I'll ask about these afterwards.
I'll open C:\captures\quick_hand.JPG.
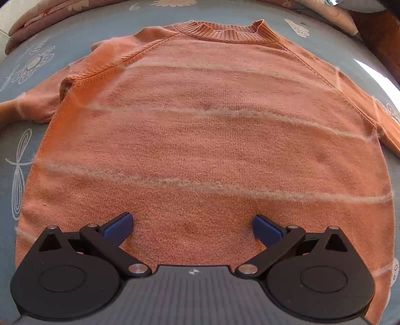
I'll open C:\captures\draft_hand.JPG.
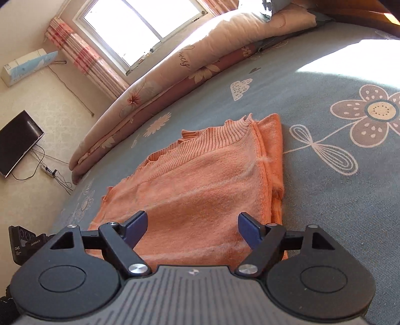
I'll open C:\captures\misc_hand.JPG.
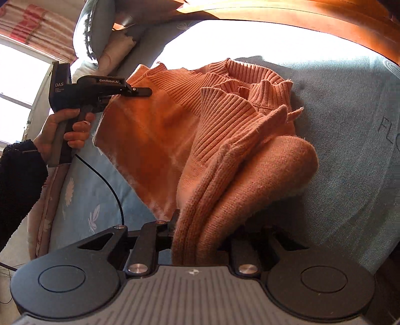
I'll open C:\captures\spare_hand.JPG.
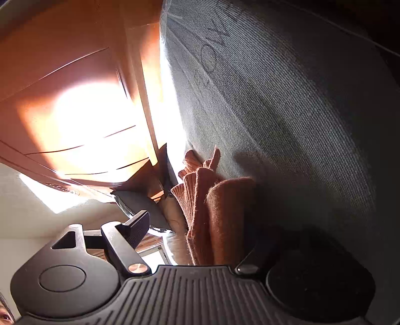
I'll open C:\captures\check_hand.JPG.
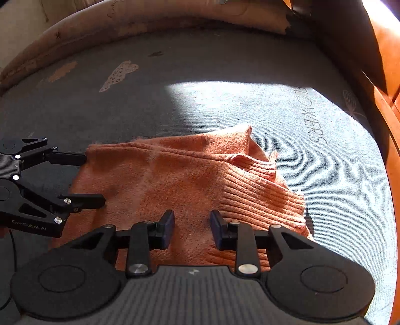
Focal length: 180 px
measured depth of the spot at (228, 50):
400 millimetres
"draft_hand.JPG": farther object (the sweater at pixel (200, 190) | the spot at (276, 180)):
the sweater at pixel (200, 190)
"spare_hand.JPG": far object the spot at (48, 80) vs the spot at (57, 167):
the spot at (57, 167)
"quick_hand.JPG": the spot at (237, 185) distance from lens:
157 millimetres
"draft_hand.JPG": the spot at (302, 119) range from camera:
240 millimetres
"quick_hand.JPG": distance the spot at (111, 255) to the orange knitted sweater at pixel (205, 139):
139 millimetres
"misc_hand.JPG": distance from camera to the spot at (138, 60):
609 millimetres
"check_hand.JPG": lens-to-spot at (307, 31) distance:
384 millimetres
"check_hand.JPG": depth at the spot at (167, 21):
456 millimetres
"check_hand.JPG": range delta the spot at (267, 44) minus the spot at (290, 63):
65 millimetres
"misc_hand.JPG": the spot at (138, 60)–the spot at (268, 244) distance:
749 millimetres
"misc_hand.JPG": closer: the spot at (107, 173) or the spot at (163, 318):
the spot at (163, 318)
